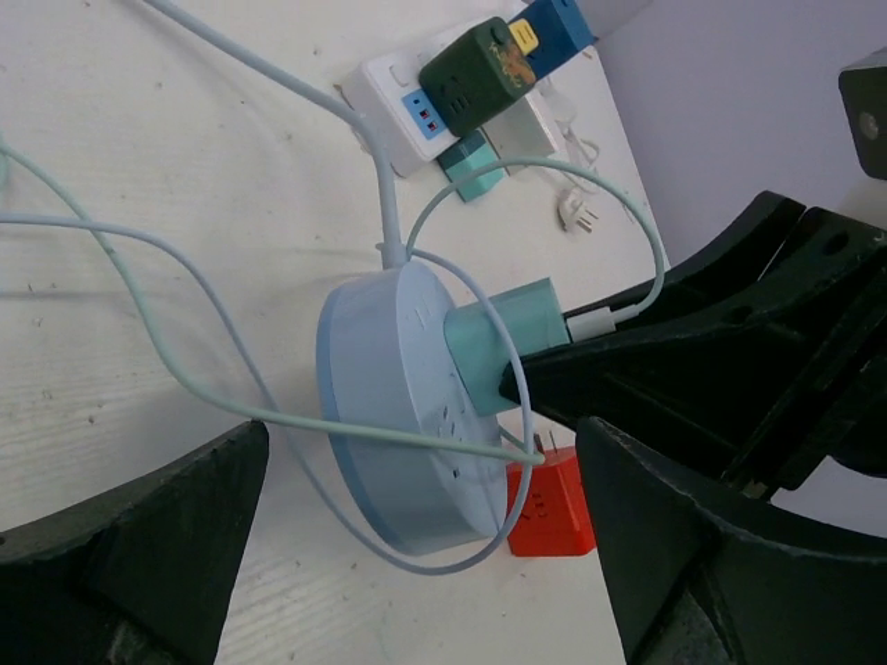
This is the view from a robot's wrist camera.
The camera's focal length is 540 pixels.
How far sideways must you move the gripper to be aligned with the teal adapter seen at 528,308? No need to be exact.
4 cm right.
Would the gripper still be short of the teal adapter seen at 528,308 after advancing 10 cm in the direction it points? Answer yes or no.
No.
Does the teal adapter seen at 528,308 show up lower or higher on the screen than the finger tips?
Higher.
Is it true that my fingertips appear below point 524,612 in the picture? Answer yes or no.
No.
